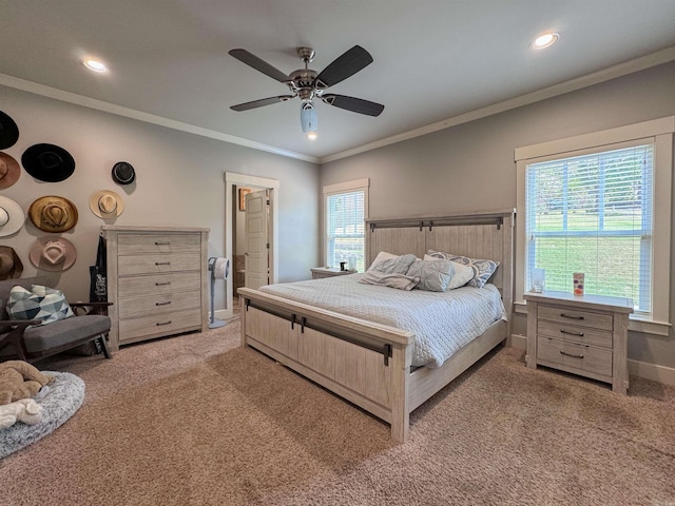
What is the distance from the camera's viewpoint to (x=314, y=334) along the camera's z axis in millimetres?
2256

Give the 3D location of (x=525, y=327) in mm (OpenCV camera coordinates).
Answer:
(2040, 806, 3152)

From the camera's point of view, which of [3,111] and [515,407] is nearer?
[515,407]

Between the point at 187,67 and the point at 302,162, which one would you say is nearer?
the point at 187,67

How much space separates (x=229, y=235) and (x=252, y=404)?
288cm

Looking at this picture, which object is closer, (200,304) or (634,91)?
(634,91)

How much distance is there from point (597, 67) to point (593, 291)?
201cm

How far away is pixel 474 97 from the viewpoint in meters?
3.14

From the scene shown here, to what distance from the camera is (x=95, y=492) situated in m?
1.35

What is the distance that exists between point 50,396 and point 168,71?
2.74 metres

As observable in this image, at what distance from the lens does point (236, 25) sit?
2080 millimetres

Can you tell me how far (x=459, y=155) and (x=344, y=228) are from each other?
7.36ft

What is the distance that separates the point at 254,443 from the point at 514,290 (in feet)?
9.66

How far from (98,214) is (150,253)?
0.75m

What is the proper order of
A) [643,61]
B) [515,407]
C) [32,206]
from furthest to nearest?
[32,206] → [643,61] → [515,407]

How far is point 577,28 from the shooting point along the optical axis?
82.7 inches

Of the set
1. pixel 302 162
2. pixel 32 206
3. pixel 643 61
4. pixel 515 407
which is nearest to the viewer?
pixel 515 407

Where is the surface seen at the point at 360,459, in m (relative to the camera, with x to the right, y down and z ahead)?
(0.12, 1.11, 1.56)

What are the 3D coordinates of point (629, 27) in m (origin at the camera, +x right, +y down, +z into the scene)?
(2.10, -1.62, 2.10)

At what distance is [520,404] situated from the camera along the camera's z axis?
6.83 feet

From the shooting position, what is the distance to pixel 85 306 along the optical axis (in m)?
2.87

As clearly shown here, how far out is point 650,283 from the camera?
8.14 ft

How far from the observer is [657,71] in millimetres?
2420
